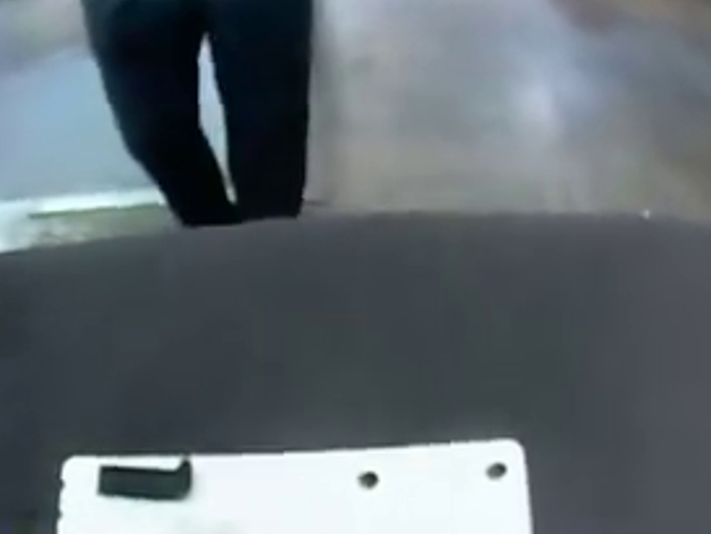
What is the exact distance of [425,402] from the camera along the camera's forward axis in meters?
0.343

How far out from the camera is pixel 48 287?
38.8 centimetres

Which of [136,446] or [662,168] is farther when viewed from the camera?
[662,168]

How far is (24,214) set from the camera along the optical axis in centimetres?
139.4

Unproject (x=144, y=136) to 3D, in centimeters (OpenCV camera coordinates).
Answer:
(-36.8, -24.9, 93.5)

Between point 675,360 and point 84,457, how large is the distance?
0.427 meters

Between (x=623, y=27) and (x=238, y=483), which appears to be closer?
(x=238, y=483)

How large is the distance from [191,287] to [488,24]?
1.779 meters

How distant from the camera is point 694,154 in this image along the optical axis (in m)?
1.484

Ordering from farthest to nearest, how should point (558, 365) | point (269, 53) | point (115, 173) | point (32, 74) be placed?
point (115, 173), point (32, 74), point (269, 53), point (558, 365)

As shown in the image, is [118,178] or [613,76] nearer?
[118,178]

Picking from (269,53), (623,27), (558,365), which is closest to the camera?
(558,365)

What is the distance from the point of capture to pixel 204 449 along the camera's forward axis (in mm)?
322

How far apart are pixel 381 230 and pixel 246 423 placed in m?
0.175

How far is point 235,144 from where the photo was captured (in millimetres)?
975

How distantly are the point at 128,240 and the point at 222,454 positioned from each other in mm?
193

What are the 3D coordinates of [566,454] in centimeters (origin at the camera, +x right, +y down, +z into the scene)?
(14.0, 11.3, 32.4)

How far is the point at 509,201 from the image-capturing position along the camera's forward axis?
4.467 ft

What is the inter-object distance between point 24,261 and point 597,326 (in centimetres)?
45.3

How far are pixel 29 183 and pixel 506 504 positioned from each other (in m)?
1.553

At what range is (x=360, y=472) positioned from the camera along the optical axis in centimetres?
30.6

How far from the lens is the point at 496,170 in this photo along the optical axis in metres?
1.413

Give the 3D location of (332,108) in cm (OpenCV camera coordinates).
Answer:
(-5.3, -45.6, 153.5)
